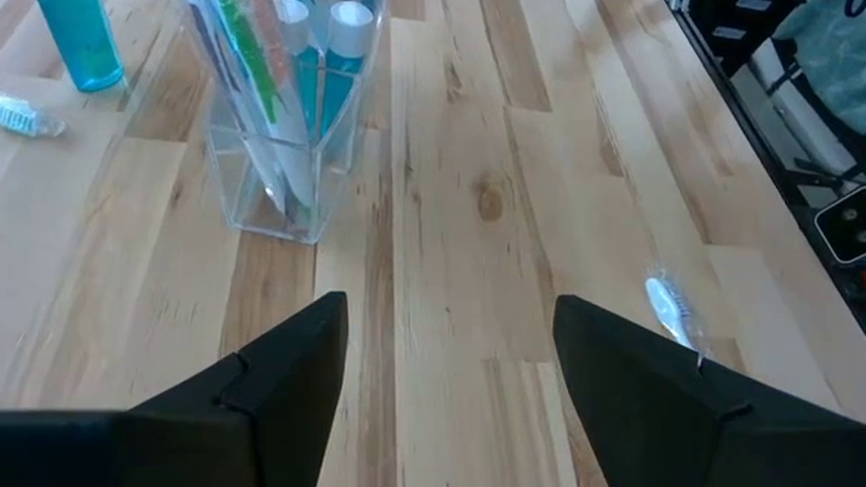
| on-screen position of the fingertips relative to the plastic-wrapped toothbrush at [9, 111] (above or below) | below |
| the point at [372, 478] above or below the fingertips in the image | below |
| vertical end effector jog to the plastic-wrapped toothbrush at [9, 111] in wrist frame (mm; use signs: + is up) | +32 |
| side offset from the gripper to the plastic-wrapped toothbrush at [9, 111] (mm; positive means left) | +245 |
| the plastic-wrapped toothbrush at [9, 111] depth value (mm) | 276 |
